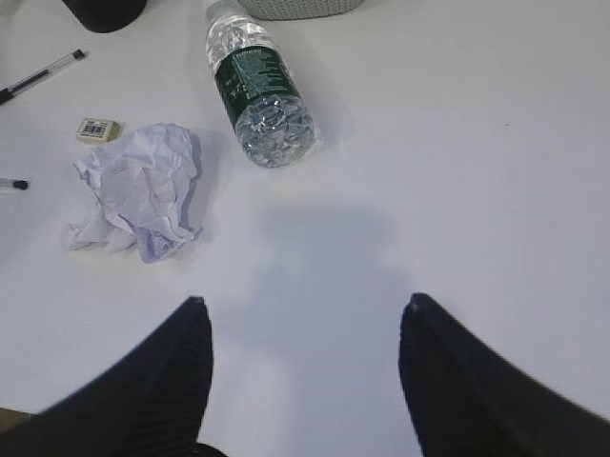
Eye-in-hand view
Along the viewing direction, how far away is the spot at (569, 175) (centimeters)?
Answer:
34.0 centimeters.
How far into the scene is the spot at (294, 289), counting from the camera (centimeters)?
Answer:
34.7 centimeters.
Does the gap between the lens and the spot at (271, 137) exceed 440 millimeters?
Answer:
No.
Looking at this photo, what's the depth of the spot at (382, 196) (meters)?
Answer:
0.362 meters.
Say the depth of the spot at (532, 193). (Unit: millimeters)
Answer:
340 millimeters.
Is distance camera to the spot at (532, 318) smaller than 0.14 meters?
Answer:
No.
